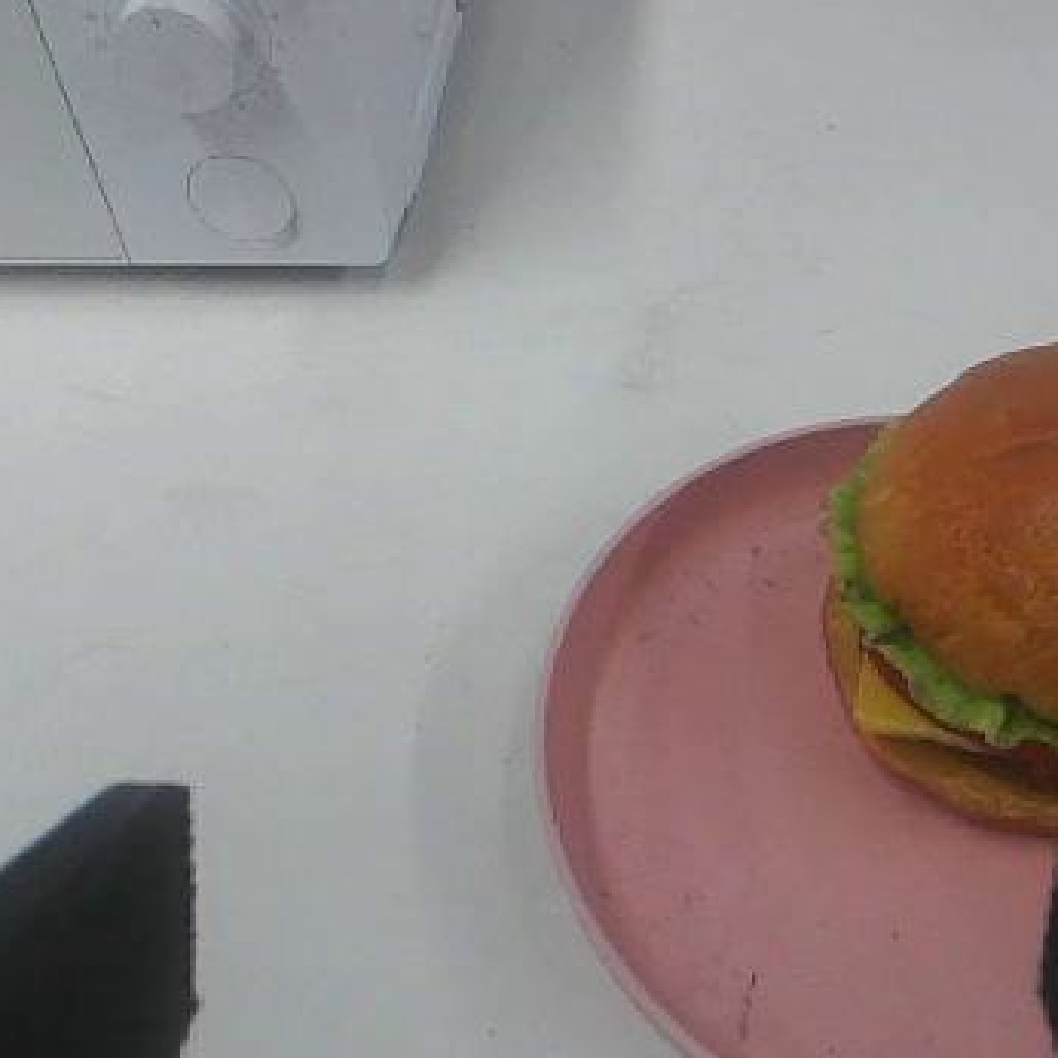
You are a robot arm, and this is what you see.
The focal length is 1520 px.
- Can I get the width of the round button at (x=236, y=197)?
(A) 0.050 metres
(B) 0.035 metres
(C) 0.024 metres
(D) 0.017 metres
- B
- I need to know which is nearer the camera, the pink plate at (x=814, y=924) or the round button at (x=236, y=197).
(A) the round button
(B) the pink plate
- B
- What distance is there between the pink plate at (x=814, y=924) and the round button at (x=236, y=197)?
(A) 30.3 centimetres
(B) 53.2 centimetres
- A
